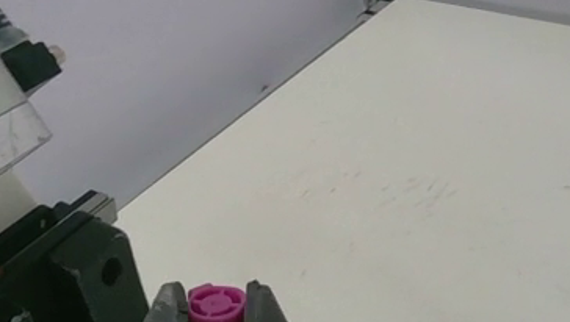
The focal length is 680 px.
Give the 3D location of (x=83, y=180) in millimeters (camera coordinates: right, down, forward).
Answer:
(-234, 23, 769)

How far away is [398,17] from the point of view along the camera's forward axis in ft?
2.604

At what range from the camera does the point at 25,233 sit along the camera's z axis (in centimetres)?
18.5

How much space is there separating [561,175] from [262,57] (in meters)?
0.432

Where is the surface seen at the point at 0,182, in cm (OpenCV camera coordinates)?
(-7.6, 0.6, 17.5)

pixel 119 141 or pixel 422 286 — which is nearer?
pixel 422 286

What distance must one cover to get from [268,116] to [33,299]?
56.4cm

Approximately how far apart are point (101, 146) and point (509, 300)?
49.2cm

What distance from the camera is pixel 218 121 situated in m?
0.848

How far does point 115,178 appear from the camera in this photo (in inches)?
31.19

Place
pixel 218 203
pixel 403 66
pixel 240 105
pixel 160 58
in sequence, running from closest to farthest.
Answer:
1. pixel 218 203
2. pixel 403 66
3. pixel 160 58
4. pixel 240 105

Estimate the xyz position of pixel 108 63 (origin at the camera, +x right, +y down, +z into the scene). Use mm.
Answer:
(-195, -107, 741)

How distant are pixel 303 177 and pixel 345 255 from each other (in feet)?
0.387

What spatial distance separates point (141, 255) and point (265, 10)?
358 millimetres

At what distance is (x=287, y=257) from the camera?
0.552m

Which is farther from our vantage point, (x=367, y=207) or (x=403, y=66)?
(x=403, y=66)

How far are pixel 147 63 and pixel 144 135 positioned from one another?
0.281 feet

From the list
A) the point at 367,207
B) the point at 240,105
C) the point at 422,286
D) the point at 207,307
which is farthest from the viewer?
the point at 240,105

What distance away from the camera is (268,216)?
60.1 cm

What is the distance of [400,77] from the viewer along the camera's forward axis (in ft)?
2.292

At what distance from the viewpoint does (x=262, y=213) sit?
2.000 feet

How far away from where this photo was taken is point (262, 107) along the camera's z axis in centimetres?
75.1

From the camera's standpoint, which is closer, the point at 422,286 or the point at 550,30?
the point at 422,286
